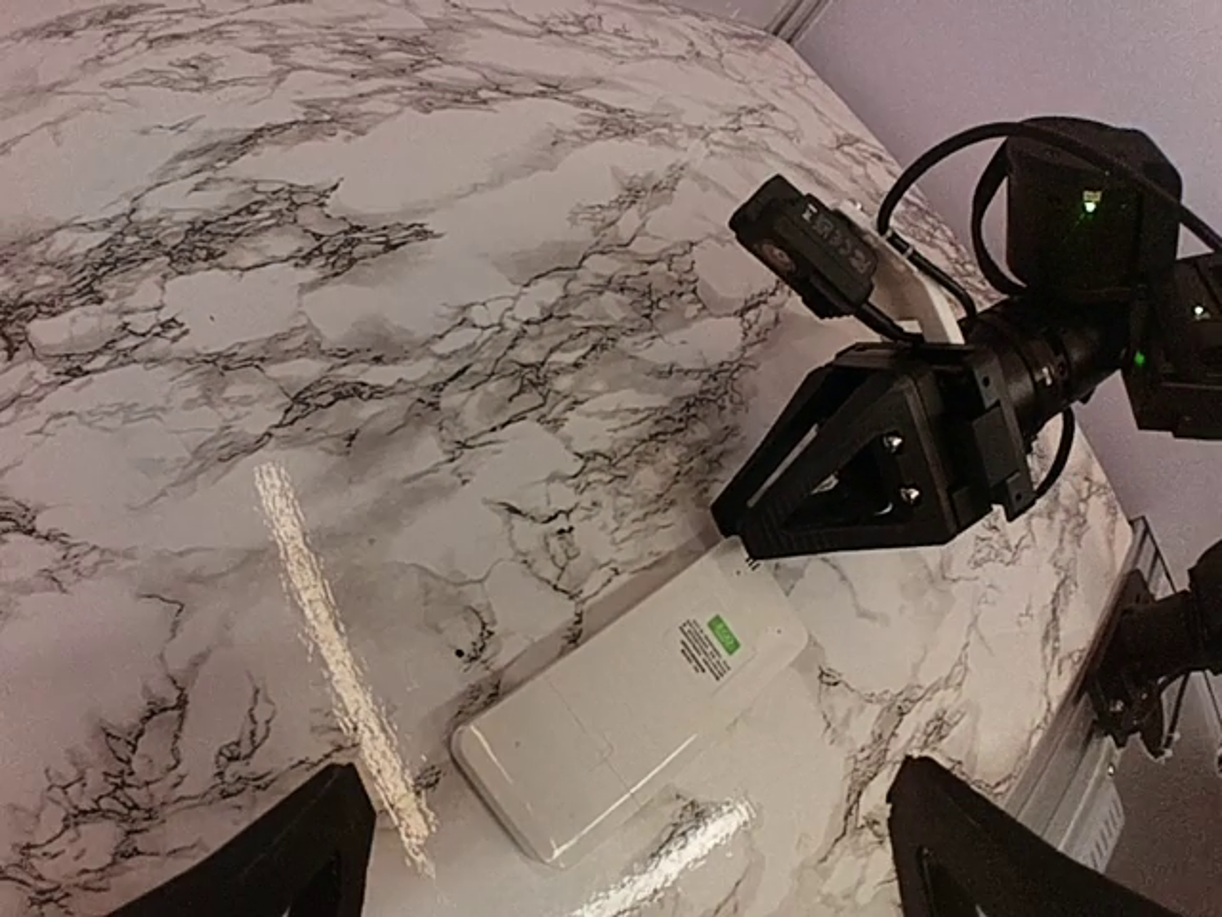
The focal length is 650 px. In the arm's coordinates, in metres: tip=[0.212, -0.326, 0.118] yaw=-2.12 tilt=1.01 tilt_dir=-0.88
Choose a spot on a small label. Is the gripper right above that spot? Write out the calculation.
Small label: pixel (718, 625)
Going straight down, the gripper lands at: (467, 800)
Offset right in the image ~ 0.083 m
Offset up in the image ~ 0.064 m
Image right, in the arm's axes = (cos(yaw), sin(yaw)) = (cos(-2.12), sin(-2.12)) = (-0.522, -0.853)
Image up, in the arm's axes = (-sin(yaw), cos(yaw)) = (0.853, -0.522)
Move = offset right * image right + offset up * image up = 0.083 * (-0.522, -0.853) + 0.064 * (0.853, -0.522) = (0.011, -0.104) m
Target = tip + move = (0.212, -0.326) + (0.011, -0.104) = (0.223, -0.430) m
Distance to move = sqrt(0.011**2 + (-0.104)**2) = 0.105 m
Lined up (within 0.02 m)? 0.105 >= 0.02, so no
